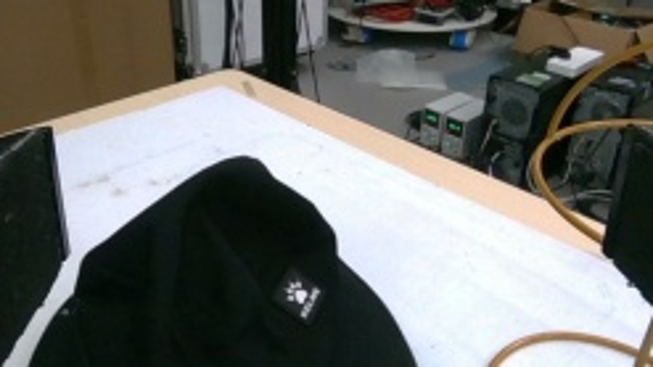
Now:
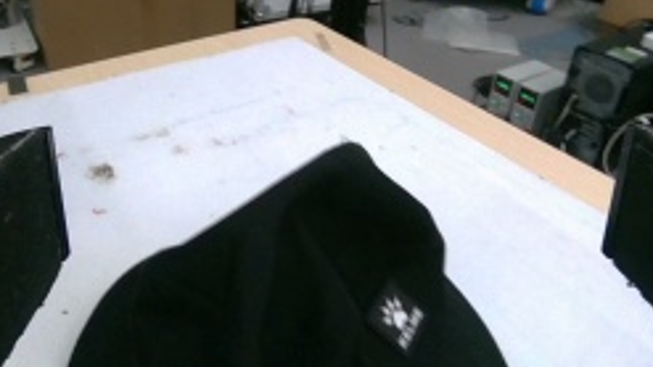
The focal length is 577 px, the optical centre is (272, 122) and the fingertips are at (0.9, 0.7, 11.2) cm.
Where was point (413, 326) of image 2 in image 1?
[312, 301]
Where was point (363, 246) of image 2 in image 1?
[265, 239]
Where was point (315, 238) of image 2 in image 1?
[220, 231]
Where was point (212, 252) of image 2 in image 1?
[131, 239]
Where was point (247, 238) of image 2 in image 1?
[157, 226]
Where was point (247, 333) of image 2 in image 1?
[162, 296]
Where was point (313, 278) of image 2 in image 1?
[217, 259]
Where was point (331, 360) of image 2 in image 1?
[236, 321]
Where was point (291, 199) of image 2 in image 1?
[192, 195]
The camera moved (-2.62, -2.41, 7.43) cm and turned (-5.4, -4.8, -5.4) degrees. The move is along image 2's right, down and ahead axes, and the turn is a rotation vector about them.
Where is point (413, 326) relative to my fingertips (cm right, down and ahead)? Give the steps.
Match in image 1: (312, 301)
Lens distortion: small
Without the rotation = (312, 301) rotated by (5.4, 4.8, 5.4) degrees = (345, 249)
Parallax in y = 249 - 326 = -77 px
Pixels from centre = 249 - 122 = 127 px
Depth = (focal length * move down - pixels from centre * move ahead) / parallax = (577 * (-2.41) - 127 * 7.43) / (-77) = (-1390.57 - 943.61) / (-77) = -2334.18 / (-77) = 30.3 cm
Right of the camera = (x - centre x) * depth / focal length = (413 - 272) * 30.3 / 577 = 7.4 cm
Down from the camera = (y - centre y) * depth / focal length = (326 - 122) * 30.3 / 577 = 10.7 cm
Offset = (right, down, depth) - fingertips = (7.4, 10.7, 30.3) - (0.9, 0.7, 11.2) = (6.5, 10.0, 19.1) cm
Is that point where the fingertips would close? no
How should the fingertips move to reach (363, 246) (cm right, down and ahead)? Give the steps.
Match in image 1: (265, 239)
Lens distortion: small
Without the rotation = (265, 239) rotated by (5.4, 4.8, 5.4) degrees = (305, 185)
Parallax in y = 185 - 246 = -61 px
Pixels from centre = 185 - 122 = 63 px
Depth = (focal length * move down - pixels from centre * move ahead) / parallax = (577 * (-2.41) - 63 * 7.43) / (-61) = (-1390.57 - 468.09) / (-61) = -1858.66 / (-61) = 30.5 cm
Right of the camera = (x - centre x) * depth / focal length = (363 - 272) * 30.5 / 577 = 4.8 cm
Down from the camera = (y - centre y) * depth / focal length = (246 - 122) * 30.5 / 577 = 6.6 cm
Offset = (right, down, depth) - fingertips = (4.8, 6.6, 30.5) - (0.9, 0.7, 11.2) = (3.9, 5.9, 19.3) cm
Is that point where the fingertips would close? no
